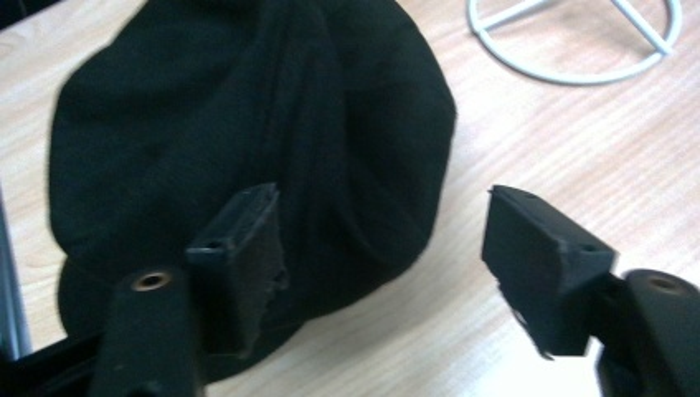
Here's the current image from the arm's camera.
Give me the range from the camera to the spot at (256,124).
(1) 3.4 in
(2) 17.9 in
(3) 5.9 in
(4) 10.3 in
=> (3) 5.9 in
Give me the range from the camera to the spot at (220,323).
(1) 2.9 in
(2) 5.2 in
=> (1) 2.9 in
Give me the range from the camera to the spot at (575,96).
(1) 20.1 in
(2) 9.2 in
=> (2) 9.2 in
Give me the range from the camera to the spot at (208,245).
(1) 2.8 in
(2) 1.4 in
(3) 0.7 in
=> (1) 2.8 in
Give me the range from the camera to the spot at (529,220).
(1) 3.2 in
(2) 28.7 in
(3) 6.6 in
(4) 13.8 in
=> (1) 3.2 in
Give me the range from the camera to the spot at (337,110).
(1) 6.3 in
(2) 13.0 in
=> (1) 6.3 in
